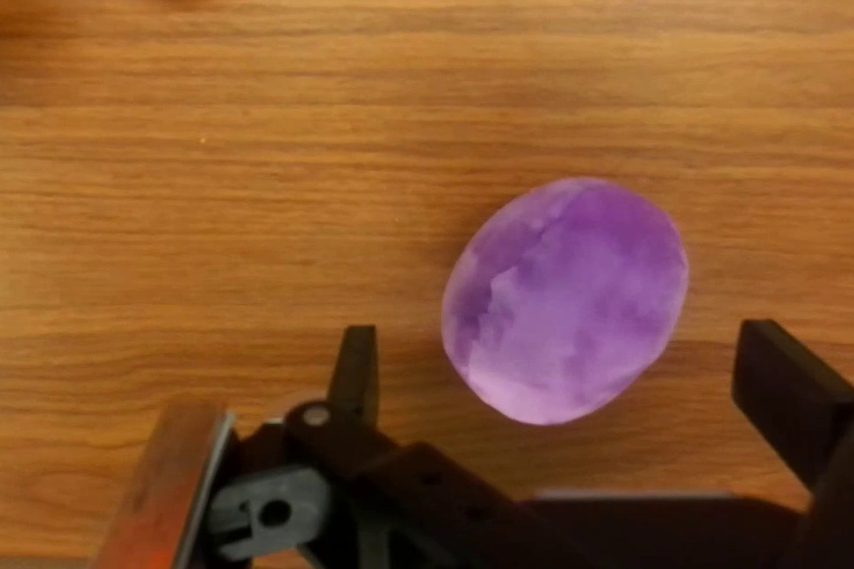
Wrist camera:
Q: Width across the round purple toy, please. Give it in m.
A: Approximately 0.070 m.
